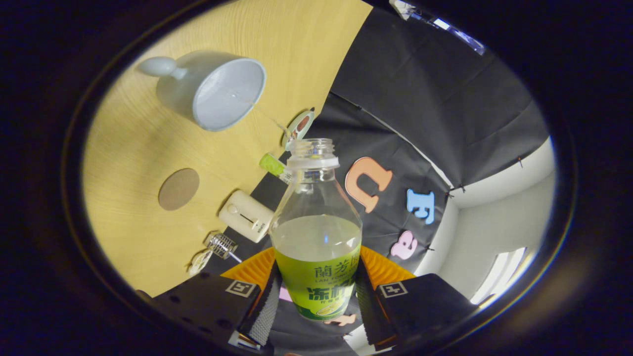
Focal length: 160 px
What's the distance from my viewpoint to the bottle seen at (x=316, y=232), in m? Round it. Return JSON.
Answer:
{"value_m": 0.09}
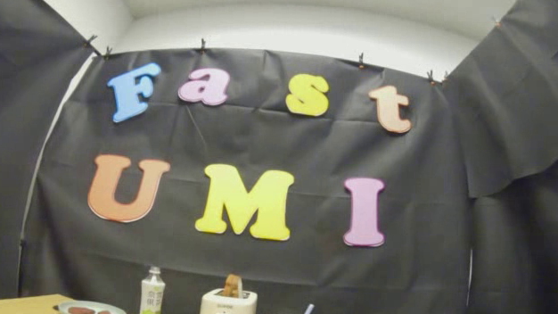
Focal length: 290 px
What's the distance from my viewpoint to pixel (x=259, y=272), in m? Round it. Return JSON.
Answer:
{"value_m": 0.84}
